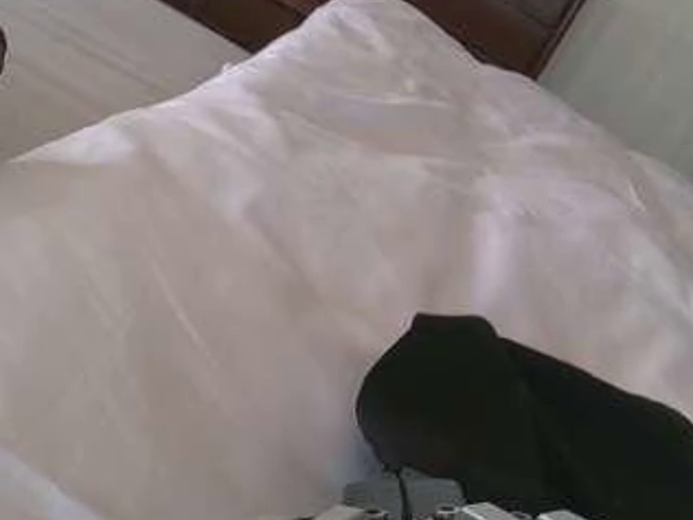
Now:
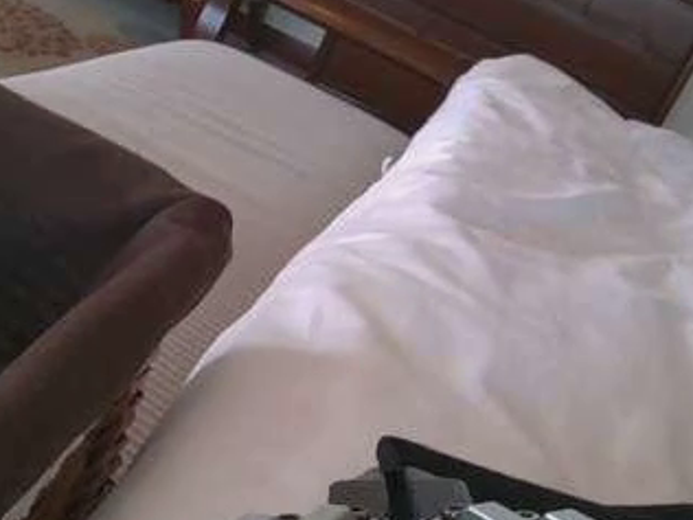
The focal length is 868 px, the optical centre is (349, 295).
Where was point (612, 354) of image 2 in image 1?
[388, 215]
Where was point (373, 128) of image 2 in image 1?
[236, 55]
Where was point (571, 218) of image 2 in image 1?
[389, 120]
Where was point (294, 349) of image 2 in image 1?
[60, 160]
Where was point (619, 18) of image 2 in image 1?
out of view
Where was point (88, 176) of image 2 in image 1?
out of view
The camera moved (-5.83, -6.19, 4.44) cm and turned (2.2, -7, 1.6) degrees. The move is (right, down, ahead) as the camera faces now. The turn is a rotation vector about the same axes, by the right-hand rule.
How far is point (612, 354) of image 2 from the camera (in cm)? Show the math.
Same point in image 1: (388, 215)
Lens distortion: small
Corrected for the turn = (388, 215) rotated by (-2.2, 7, -1.6) degrees = (493, 245)
Shift in x = 493 − 612 = -119 px
Pixels from centre = 493 − 349 = 144 px
Depth = (focal length × move right − pixels from centre × move ahead) / shift = (868 × (-5.83) − 144 × 4.44) / (-119) = (-5060.44 − 639.36) / (-119) = -5699.8 / (-119) = 47.9 cm
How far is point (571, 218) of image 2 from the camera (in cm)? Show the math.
Same point in image 1: (389, 120)
Lens distortion: small
Corrected for the turn = (389, 120) rotated by (-2.2, 7, -1.6) degrees = (491, 150)
Shift in x = 491 − 571 = -80 px
Pixels from centre = 491 − 349 = 142 px
Depth = (focal length × move right − pixels from centre × move ahead) / shift = (868 × (-5.83) − 142 × 4.44) / (-80) = (-5060.44 − 630.48) / (-80) = -5690.92 / (-80) = 71.1 cm
